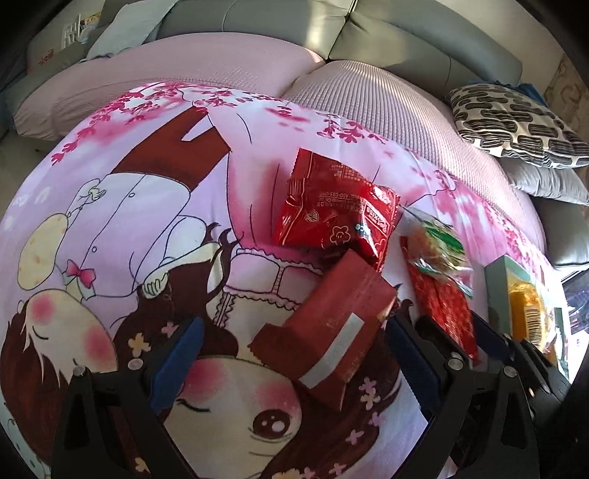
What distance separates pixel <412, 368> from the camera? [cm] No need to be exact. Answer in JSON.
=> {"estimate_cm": 8}
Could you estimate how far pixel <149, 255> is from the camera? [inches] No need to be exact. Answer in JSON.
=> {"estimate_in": 4}
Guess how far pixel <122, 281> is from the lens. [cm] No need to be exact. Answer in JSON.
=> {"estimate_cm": 10}
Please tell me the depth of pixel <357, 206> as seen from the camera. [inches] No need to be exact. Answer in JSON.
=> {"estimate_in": 5}
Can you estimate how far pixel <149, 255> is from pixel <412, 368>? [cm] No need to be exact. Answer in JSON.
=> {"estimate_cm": 15}
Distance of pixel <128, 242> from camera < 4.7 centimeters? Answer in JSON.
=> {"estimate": false}
